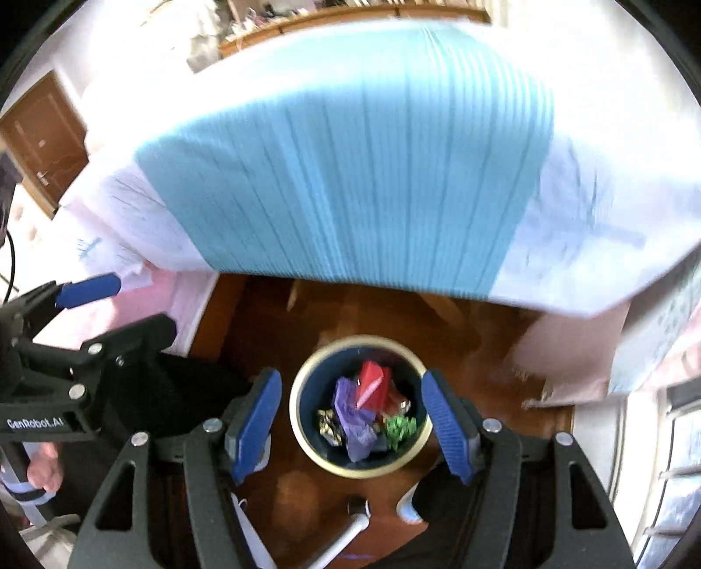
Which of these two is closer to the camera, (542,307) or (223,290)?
(542,307)

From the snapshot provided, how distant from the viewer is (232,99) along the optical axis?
0.08 m

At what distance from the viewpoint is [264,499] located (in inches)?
21.63

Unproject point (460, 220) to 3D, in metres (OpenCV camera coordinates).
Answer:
(0.054, -0.040, 0.120)

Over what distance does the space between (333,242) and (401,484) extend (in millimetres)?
614

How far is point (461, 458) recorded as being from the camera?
0.07 m

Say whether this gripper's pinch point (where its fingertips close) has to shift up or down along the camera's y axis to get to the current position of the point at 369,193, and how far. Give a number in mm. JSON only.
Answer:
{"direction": "up", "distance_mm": 87}

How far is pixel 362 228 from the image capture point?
0.14 m

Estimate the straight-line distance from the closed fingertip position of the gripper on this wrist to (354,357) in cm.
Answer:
38.0

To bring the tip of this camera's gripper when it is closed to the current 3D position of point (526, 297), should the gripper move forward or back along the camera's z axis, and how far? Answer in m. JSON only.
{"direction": "forward", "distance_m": 0.026}

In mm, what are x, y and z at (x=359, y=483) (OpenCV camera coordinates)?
(21, 442, 543)

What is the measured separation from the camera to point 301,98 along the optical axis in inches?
3.25

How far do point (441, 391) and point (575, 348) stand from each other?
0.41 m

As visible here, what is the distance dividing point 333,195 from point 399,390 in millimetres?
486

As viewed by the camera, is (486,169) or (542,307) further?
(542,307)

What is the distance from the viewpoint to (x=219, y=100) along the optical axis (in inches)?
3.29

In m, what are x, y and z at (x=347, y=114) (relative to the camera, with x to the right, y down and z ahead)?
(-0.002, -0.073, 0.086)

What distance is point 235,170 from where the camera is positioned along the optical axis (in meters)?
0.12

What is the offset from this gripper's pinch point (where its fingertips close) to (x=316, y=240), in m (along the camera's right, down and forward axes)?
(-0.022, -0.073, 0.028)

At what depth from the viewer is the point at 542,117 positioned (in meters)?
0.06

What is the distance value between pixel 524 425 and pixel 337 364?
1.639 feet

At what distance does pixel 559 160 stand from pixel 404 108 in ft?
0.22

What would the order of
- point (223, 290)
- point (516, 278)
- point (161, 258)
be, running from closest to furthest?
1. point (516, 278)
2. point (161, 258)
3. point (223, 290)

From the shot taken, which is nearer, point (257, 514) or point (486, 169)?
point (486, 169)

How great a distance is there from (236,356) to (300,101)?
31.07 inches

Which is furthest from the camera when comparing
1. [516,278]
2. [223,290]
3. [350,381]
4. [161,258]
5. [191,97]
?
[223,290]

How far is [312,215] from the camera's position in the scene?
13.9 centimetres
